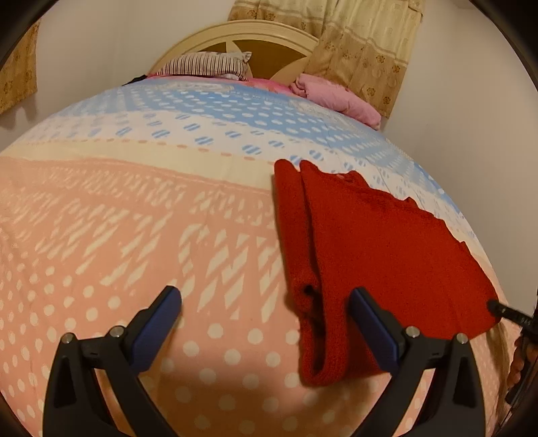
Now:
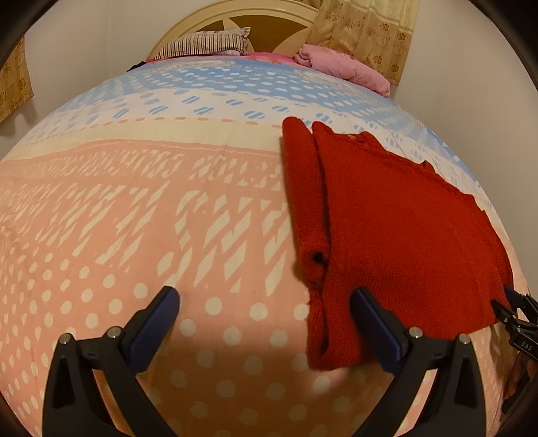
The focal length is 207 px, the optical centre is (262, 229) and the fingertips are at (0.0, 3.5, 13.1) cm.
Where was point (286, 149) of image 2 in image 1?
[277, 190]
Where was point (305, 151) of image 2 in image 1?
[293, 192]
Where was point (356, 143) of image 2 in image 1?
[344, 182]
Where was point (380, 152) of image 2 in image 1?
[366, 191]
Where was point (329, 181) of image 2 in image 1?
[316, 220]
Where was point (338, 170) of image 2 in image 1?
[325, 209]
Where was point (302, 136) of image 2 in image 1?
[291, 178]
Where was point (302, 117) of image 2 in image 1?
[295, 155]
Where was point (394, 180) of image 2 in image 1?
[379, 220]
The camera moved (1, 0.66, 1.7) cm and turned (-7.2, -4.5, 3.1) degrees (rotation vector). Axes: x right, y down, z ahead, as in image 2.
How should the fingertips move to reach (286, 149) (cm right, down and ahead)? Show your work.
Match in image 1: (277, 190)
Lens distortion: too large to triangulate
Estimated depth ≈ 17.1 cm
Right of the camera ≈ 2.1 cm
Down from the camera ≈ -7.1 cm
Offset = (right, down, depth) - fingertips = (2.1, -7.1, 17.1) - (0.0, 3.5, 13.1) = (2.1, -10.6, 4.0) cm
If I closed now, would that point be between the fingertips? no
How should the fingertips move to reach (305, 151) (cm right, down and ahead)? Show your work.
Match in image 1: (293, 192)
Lens distortion: too large to triangulate
Estimated depth ≈ 16.0 cm
Right of the camera ≈ 3.5 cm
Down from the camera ≈ -6.5 cm
Offset = (right, down, depth) - fingertips = (3.5, -6.5, 16.0) - (0.0, 3.5, 13.1) = (3.5, -10.0, 2.9) cm
If I closed now, would that point be between the fingertips? no
